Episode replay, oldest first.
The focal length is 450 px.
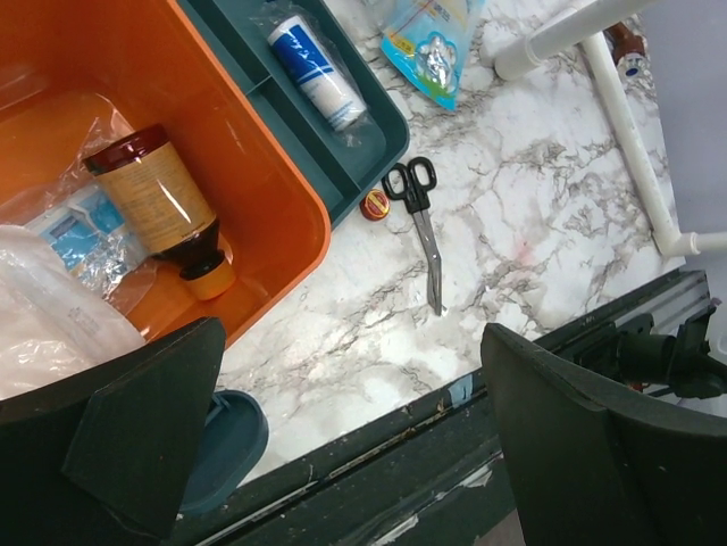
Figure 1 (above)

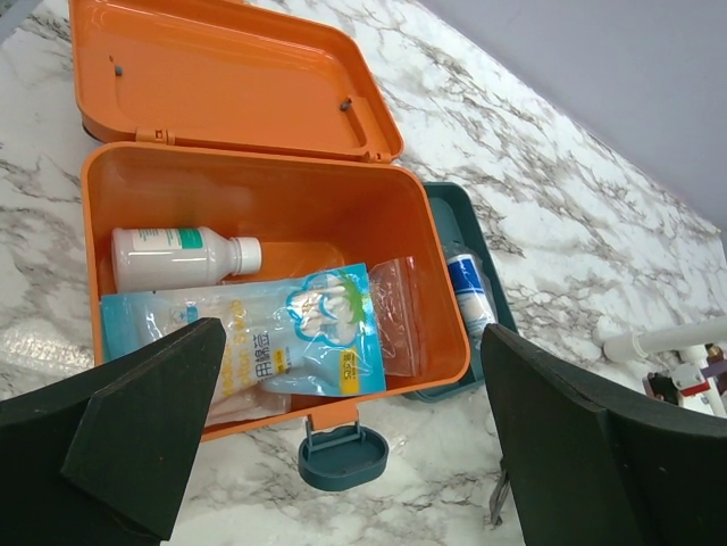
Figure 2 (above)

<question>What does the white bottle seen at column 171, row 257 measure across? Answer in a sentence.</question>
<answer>The real width of the white bottle seen at column 171, row 257 is roughly 42 mm.</answer>
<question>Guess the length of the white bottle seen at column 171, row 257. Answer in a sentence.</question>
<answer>Based on the photo, the length of the white bottle seen at column 171, row 257 is estimated at 100 mm.</answer>
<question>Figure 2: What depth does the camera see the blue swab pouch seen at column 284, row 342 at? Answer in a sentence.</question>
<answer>The z-distance from the camera to the blue swab pouch seen at column 284, row 342 is 303 mm.</answer>
